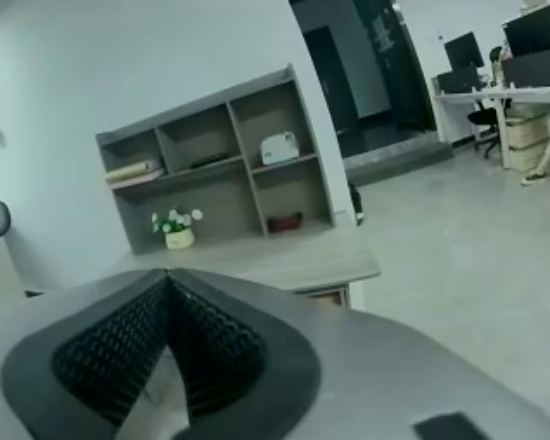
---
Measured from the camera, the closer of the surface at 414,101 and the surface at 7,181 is the surface at 7,181.
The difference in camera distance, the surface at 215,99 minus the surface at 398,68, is -243cm.
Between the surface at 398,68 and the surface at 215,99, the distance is 352cm.
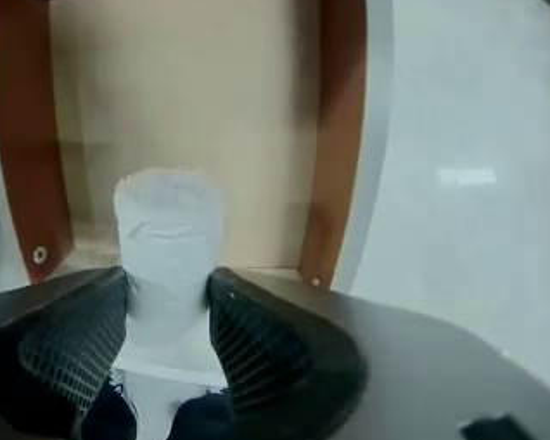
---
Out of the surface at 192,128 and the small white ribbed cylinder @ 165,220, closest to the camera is the small white ribbed cylinder @ 165,220.
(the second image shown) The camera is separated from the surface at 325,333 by 7cm.
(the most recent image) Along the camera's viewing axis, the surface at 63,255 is 18cm out.
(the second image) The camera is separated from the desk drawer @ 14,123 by 10cm.
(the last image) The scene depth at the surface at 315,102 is 16cm.
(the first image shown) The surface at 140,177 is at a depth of 92cm.
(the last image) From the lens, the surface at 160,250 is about 9cm away.
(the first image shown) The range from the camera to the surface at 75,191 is 111cm.
